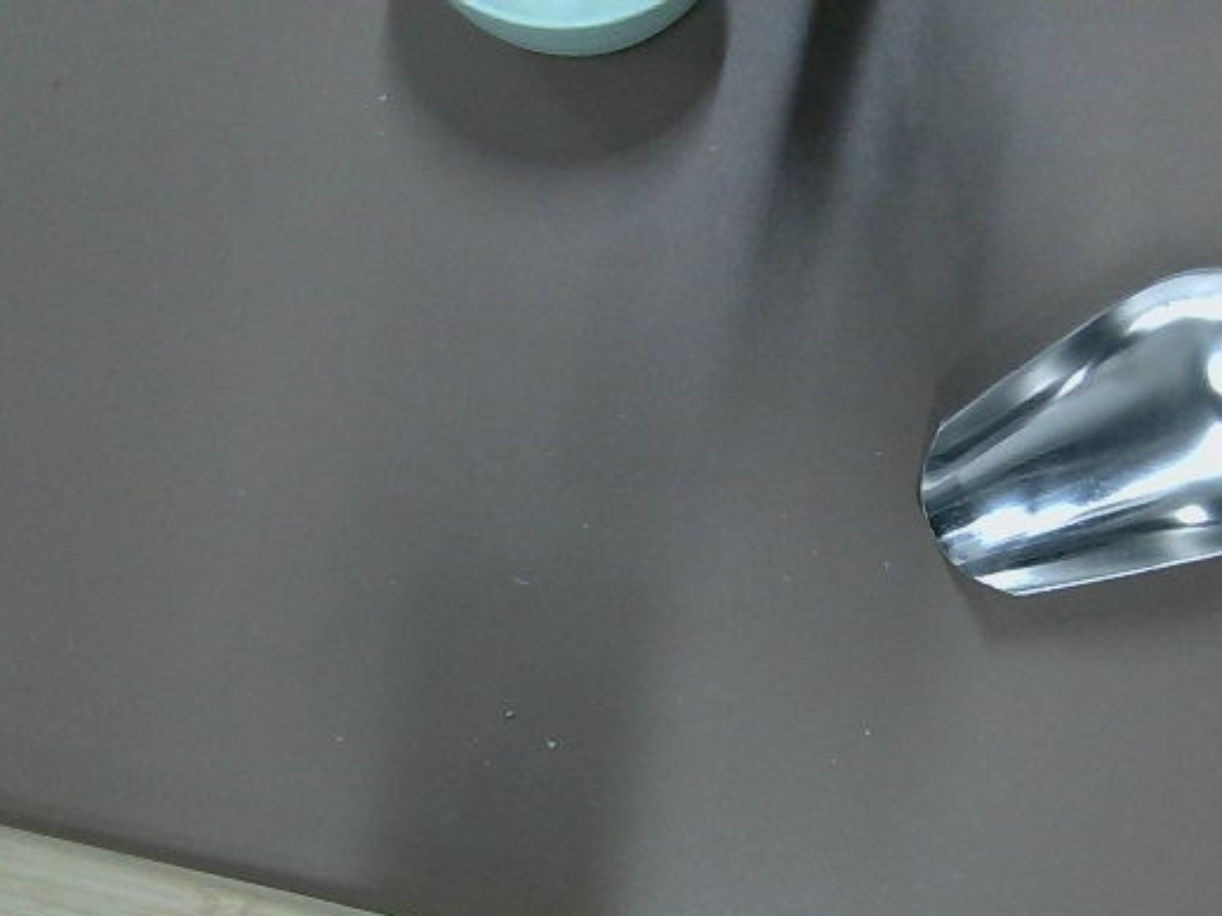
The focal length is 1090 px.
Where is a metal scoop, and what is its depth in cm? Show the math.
Pixel: (1190, 425)
Endpoints: (1154, 284), (1216, 555)
Apparent size = sqrt((1216 - 1154)^2 + (555 - 284)^2) = 278 px
Physical size ≈ 9.7 cm
Distance from the camera = focal length * physical size / apparent size = 1090 * 9.7 / 278 = 38.0 cm
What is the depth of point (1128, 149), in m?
0.420
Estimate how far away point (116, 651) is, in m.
0.412
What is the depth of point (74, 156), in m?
0.427
